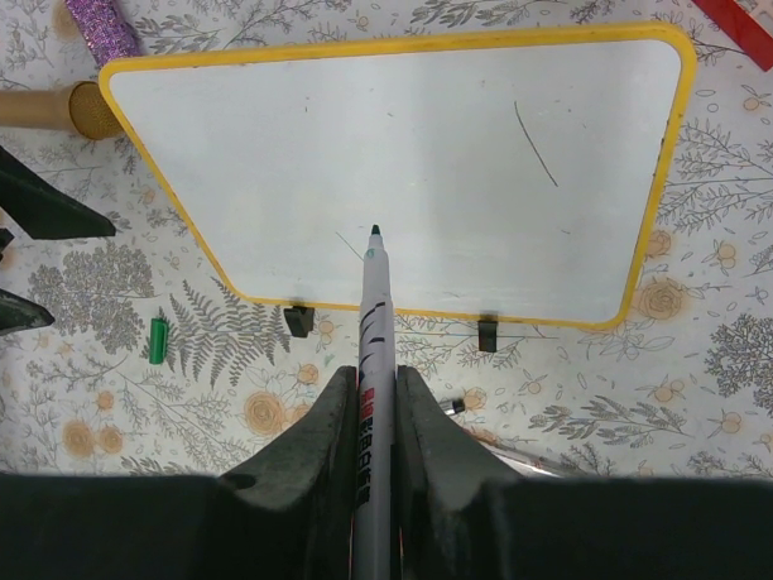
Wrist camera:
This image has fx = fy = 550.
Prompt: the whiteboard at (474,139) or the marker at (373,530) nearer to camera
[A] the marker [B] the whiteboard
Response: [A]

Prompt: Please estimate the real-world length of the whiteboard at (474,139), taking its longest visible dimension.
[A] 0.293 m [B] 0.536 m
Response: [A]

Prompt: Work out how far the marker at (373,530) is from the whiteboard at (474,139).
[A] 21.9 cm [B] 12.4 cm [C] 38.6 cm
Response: [A]

